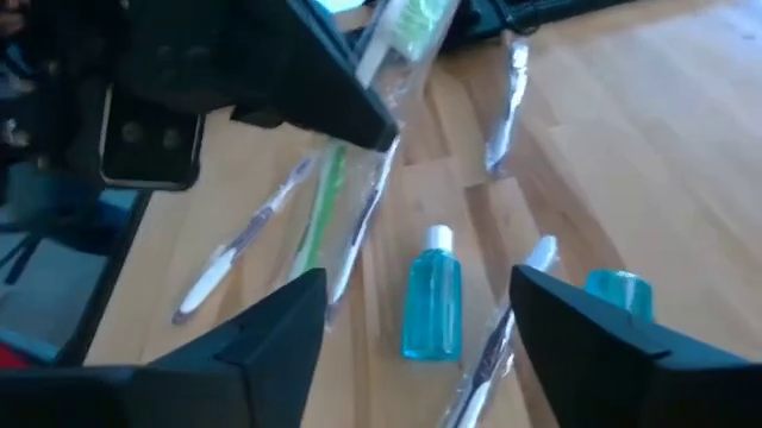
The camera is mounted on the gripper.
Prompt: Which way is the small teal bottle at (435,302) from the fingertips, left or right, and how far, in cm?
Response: right by 1.9cm

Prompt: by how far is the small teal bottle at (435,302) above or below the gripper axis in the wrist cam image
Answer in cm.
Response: down by 8.3cm

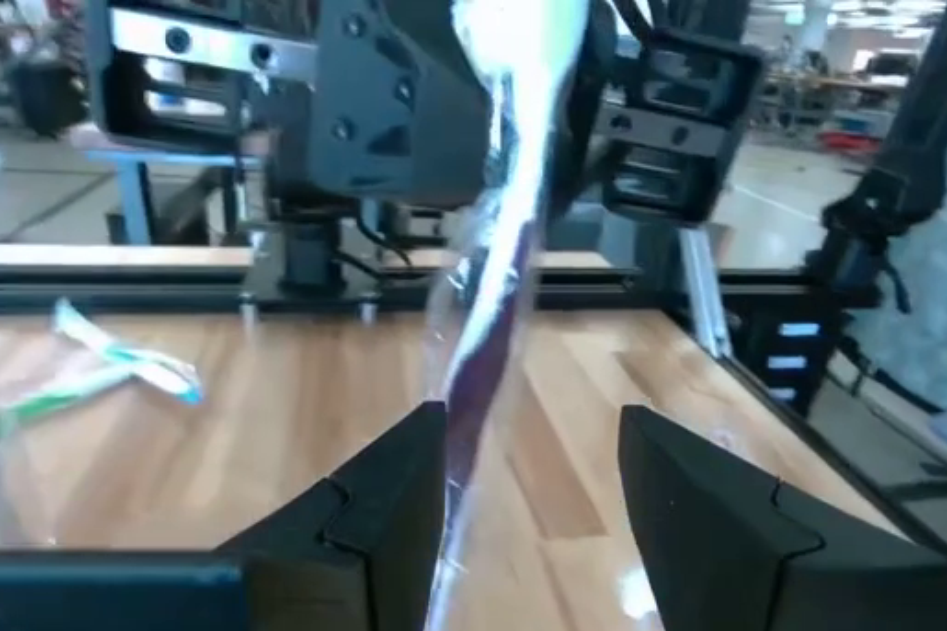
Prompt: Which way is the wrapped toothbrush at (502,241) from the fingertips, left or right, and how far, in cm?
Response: left by 0.6cm

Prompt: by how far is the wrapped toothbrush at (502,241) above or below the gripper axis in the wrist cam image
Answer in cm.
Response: up by 3.6cm

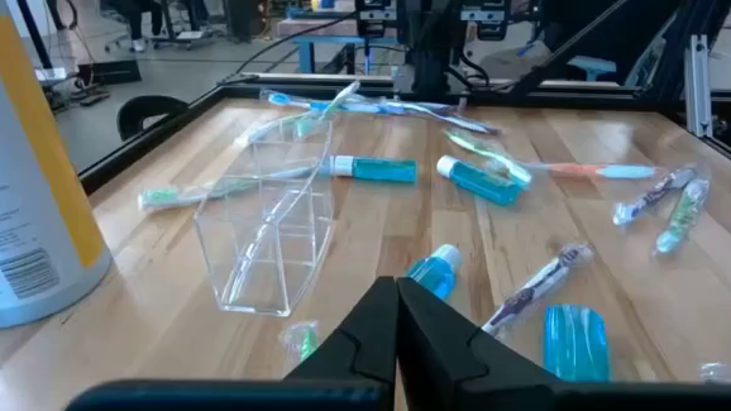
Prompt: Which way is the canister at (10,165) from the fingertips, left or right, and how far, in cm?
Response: left by 21.7cm

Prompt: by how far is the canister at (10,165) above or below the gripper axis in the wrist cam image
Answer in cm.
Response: up by 1.0cm

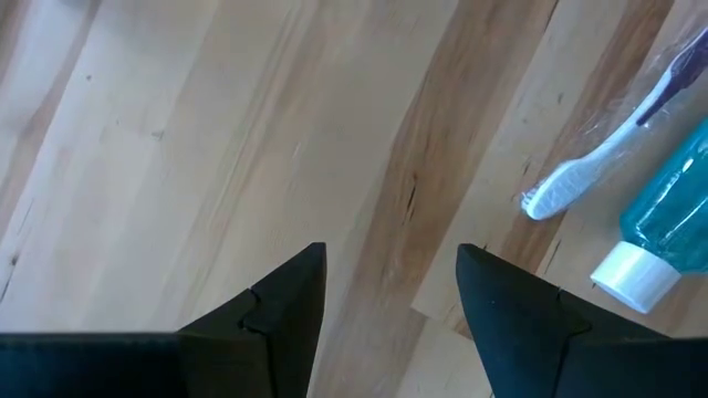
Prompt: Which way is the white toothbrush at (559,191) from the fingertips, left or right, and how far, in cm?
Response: right by 8.0cm

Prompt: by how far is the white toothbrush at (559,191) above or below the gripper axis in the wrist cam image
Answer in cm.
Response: up by 0.5cm

